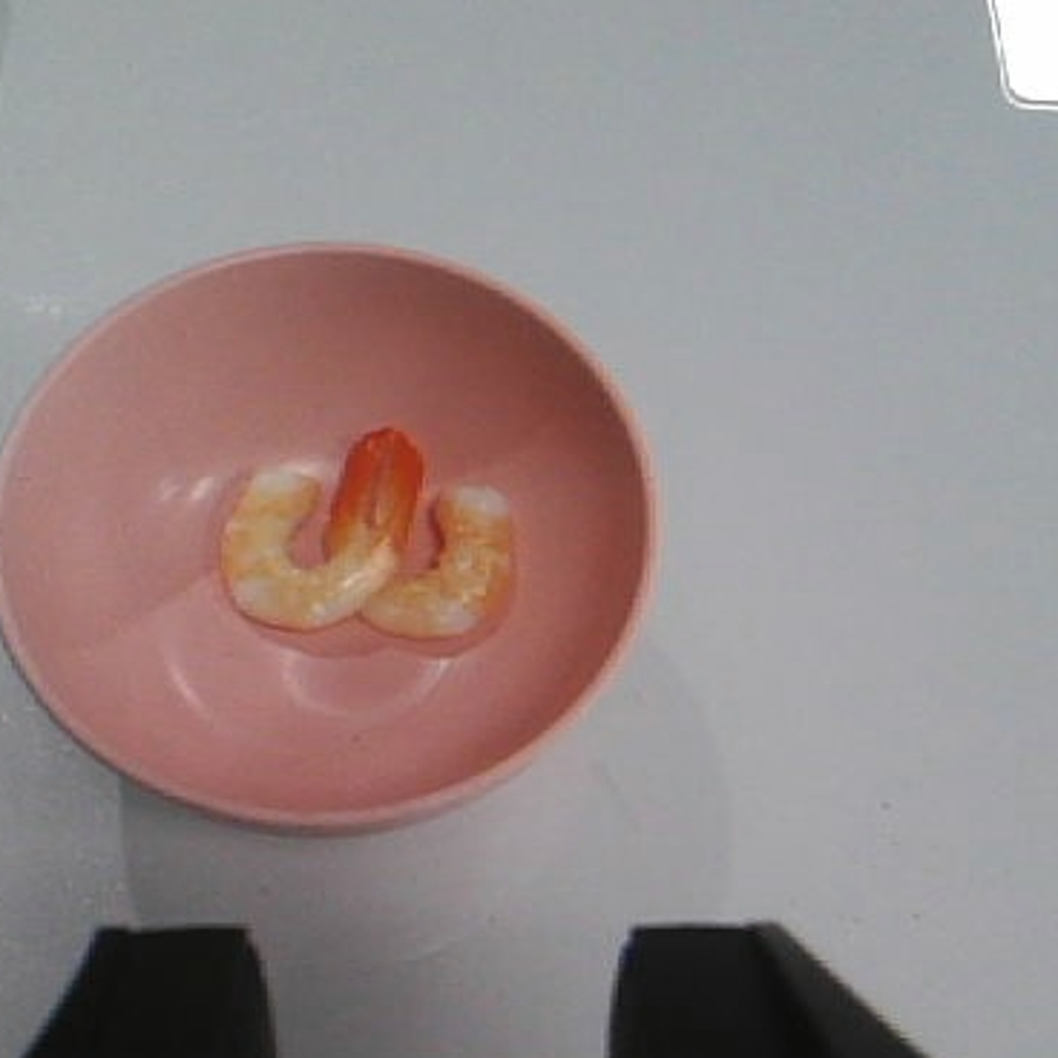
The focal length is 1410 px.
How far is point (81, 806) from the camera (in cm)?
32.1
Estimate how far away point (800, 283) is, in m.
0.39
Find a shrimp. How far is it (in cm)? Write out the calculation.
Location: (447, 599)
Edges: (410, 636), (505, 499)
Size in pixels = sqrt((505 - 410)^2 + (636 - 499)^2) = 167 px
Actual size ≈ 4.0 cm
Depth = focal length * actual size / size in pixels = 1410 * 4.0 / 167 = 33.8 cm
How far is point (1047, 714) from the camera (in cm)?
33.3
